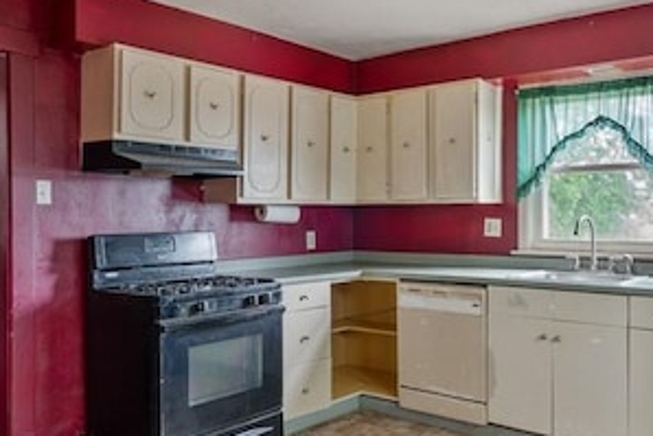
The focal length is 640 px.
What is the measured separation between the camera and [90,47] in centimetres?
344

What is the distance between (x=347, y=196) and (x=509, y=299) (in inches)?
60.5

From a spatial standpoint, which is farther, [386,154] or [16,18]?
[386,154]

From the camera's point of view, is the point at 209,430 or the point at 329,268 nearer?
the point at 209,430

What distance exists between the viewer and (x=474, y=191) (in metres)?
4.03

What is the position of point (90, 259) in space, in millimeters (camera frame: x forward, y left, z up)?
(3525, 1229, -219)

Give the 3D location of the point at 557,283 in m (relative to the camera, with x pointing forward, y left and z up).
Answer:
(3.29, -1.23, -0.35)

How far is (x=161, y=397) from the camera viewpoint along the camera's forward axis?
10.0ft

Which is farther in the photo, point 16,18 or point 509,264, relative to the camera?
point 509,264

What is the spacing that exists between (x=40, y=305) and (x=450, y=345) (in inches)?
87.4

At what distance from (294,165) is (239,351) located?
1367mm

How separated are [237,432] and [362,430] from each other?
0.86 m

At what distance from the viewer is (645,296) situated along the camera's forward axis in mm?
2986

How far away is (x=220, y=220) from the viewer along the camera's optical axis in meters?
4.19

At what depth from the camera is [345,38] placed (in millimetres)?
4306

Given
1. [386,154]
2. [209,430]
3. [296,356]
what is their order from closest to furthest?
[209,430]
[296,356]
[386,154]

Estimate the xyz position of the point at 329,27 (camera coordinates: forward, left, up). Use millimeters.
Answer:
(4057, -36, 1211)

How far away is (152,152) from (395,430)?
83.9 inches

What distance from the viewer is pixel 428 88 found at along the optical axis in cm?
427

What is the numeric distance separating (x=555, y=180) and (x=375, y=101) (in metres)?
1.39

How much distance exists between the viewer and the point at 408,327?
3.96 meters

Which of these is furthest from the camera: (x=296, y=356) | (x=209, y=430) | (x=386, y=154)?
(x=386, y=154)

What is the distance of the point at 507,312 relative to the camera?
3.50 metres
